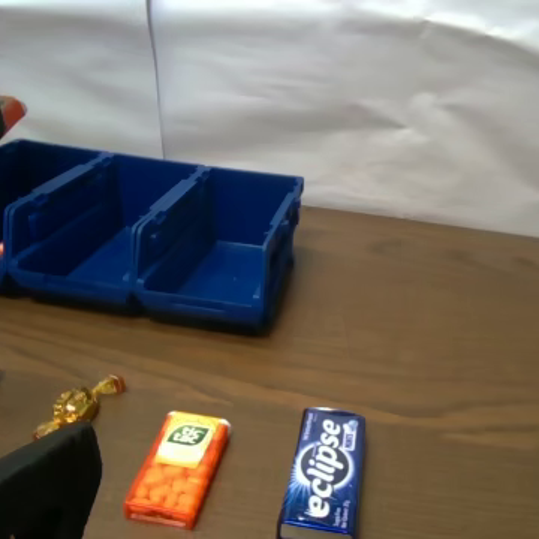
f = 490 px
the blue tray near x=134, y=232 horizontal offset from tool tip: 15.5 cm left
delta to the blue pack near x=319, y=508 (gripper frame): 1.1 cm left; 14.2 cm down; 8.4 cm forward
fingertips → the orange pack near x=169, y=487: 19.7 cm
end effector approach offset of the blue tray: 25.5 cm
